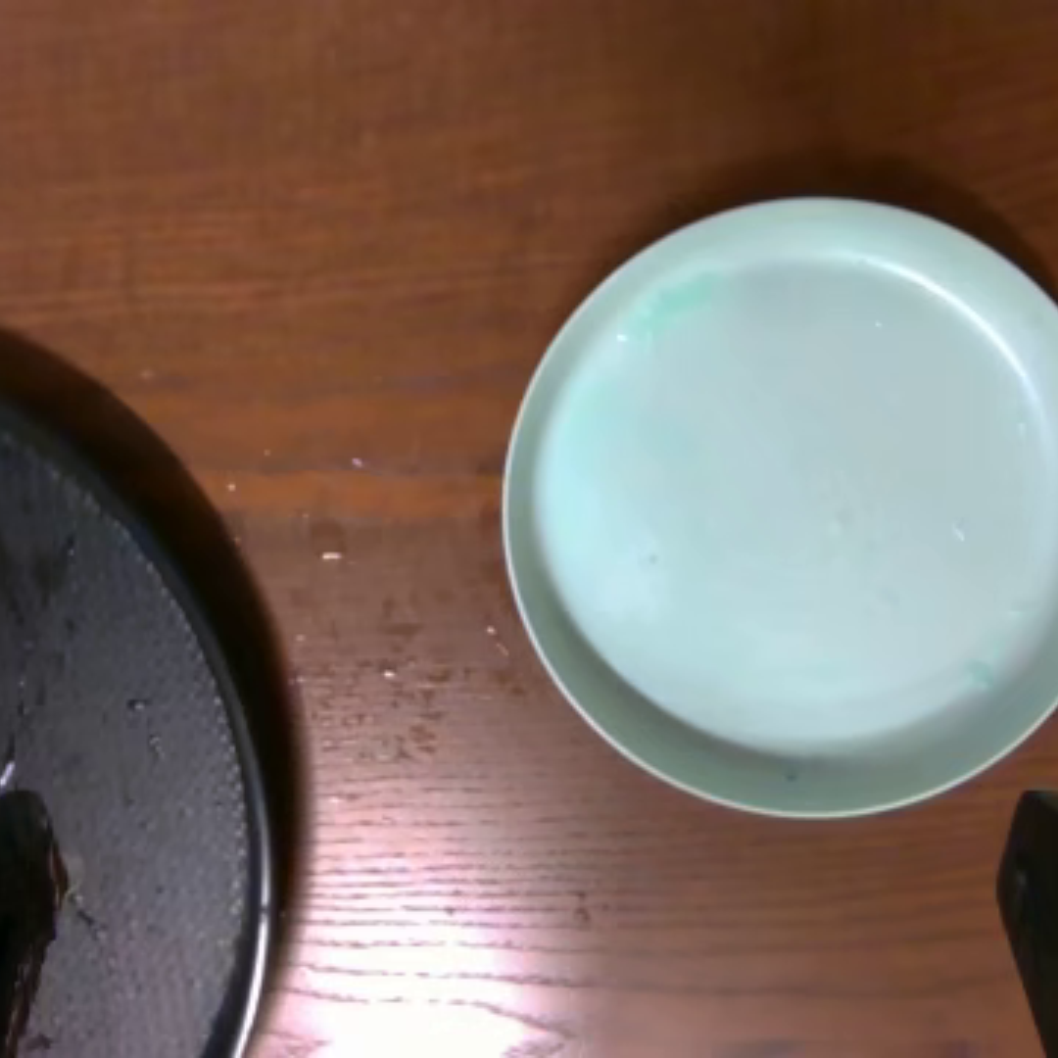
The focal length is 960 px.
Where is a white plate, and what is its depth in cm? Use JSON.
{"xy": [821, 468], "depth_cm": 31.5}
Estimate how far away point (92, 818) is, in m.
0.335
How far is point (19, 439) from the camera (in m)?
0.326
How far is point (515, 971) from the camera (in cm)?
33.4
